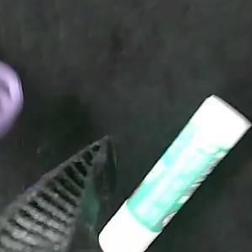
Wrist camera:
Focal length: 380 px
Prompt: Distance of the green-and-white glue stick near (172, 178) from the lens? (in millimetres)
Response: 159 millimetres, roughly.

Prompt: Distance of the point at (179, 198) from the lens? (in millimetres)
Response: 161 millimetres, roughly.

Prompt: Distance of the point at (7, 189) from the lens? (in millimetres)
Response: 220 millimetres, roughly.

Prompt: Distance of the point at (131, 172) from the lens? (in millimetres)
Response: 186 millimetres, roughly.

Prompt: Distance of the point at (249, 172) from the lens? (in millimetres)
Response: 162 millimetres, roughly.

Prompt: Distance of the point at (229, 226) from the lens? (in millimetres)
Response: 167 millimetres, roughly.

